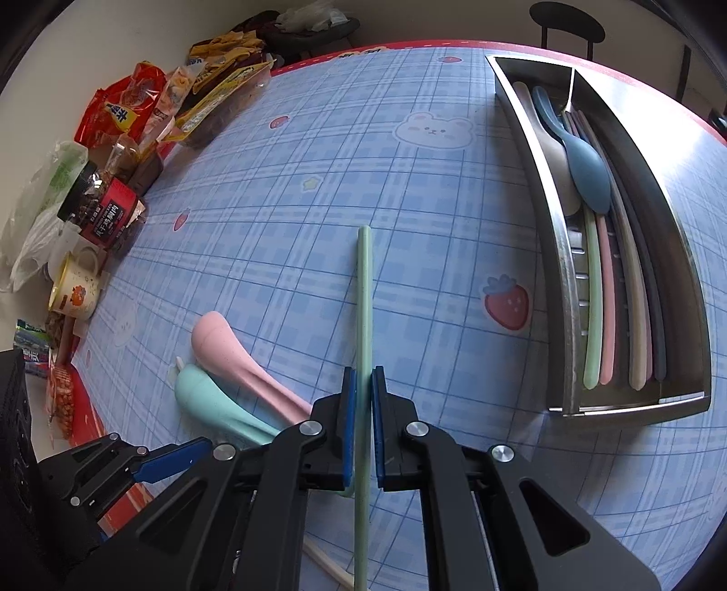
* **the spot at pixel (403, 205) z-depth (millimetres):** 171
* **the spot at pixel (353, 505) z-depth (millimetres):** 116
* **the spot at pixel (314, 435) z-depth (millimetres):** 77
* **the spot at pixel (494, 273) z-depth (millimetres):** 137
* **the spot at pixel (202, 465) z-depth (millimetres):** 58
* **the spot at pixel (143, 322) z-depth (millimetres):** 223
